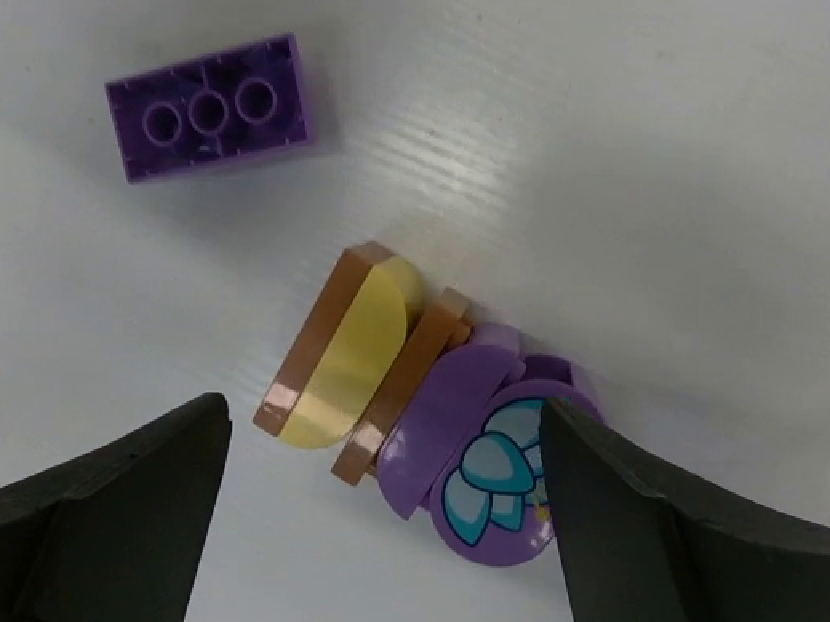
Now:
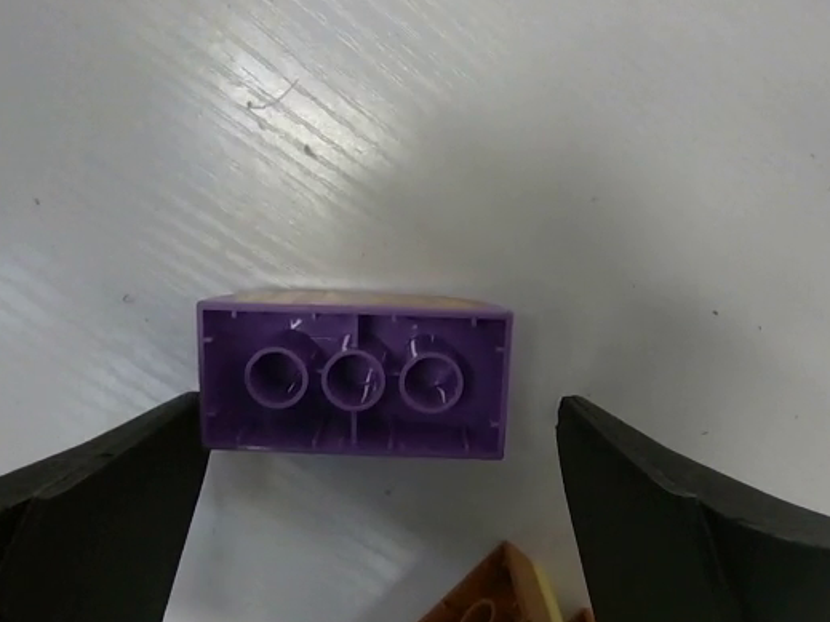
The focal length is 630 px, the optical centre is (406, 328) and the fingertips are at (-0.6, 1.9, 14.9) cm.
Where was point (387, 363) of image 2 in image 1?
[228, 96]
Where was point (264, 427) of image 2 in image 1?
[162, 160]
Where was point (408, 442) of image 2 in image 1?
[250, 145]
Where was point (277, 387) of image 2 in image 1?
[166, 132]
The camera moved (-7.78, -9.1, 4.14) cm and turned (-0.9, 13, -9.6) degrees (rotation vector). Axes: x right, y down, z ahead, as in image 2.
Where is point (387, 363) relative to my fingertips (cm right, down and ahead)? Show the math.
Match in image 1: (228, 96)
Lens distortion: small
With the camera's turn undone = (228, 96) rotated by (0.9, -13, 9.6) degrees = (107, 21)
Shift in y = 21 − 363 = -342 px
Pixels from centre = 21 − 328 = -307 px
Depth = (focal length × move down − pixels from centre × move ahead) ÷ shift = (630 × (-9.1) − (-307) × 4.14) ÷ (-342) = (-5733 − (-1270.98)) ÷ (-342) = -4462.02 ÷ (-342) = 13.0 cm
Right of the camera = (x − centre x) × depth ÷ focal length = (387 − 406) × 13.0 ÷ 630 = -0.4 cm
Down from the camera = (y − centre y) × depth ÷ focal length = (363 − 328) × 13.0 ÷ 630 = 0.7 cm
Offset = (right, down, depth) − fingertips = (-0.4, 0.7, 13.0) − (-0.6, 1.9, 14.9) = (0.2, -1.2, -1.9) cm
Would the fingertips close on that exact spot? no
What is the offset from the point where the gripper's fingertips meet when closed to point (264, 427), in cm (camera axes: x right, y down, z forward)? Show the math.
Match in image 1: (162, 160)
Lens distortion: small
With the camera's turn undone = (162, 160) rotated by (0.9, -13, 9.6) degrees = (16, 72)
Shift in y = 72 − 427 = -355 px
Pixels from centre = 72 − 328 = -256 px
Depth = (focal length × move down − pixels from centre × move ahead) ÷ shift = (630 × (-9.1) − (-256) × 4.14) ÷ (-355) = (-5733 − (-1059.84)) ÷ (-355) = -4673.16 ÷ (-355) = 13.2 cm
Right of the camera = (x − centre x) × depth ÷ focal length = (264 − 406) × 13.2 ÷ 630 = -3.0 cm
Down from the camera = (y − centre y) × depth ÷ focal length = (427 − 328) × 13.2 ÷ 630 = 2.1 cm
Offset = (right, down, depth) − fingertips = (-3.0, 2.1, 13.2) − (-0.6, 1.9, 14.9) = (-2.4, 0.2, -1.7) cm
Would the fingertips close on that exact spot? maybe
